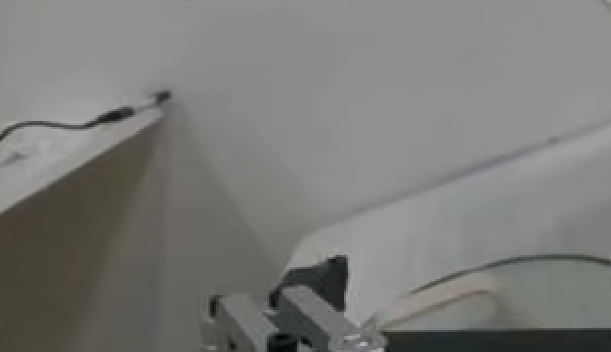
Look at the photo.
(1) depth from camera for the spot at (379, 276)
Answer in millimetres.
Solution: 623 millimetres.
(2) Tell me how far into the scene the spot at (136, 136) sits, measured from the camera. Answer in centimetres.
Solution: Roughly 84.5 centimetres.
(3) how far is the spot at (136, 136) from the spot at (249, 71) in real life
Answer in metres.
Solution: It comes to 0.160 metres.
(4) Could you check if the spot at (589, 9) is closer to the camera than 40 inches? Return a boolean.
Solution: true
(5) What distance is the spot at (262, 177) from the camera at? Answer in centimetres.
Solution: It's roughly 83.2 centimetres from the lens.
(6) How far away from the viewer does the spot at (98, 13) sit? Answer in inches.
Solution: The spot at (98, 13) sits about 31.7 inches away.
